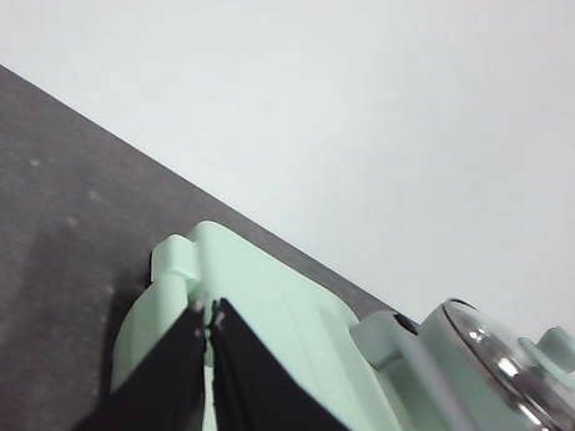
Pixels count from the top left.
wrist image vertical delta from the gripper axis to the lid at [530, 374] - 8.0 inches down
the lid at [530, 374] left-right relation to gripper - Right
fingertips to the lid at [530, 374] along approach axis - 9.1 inches
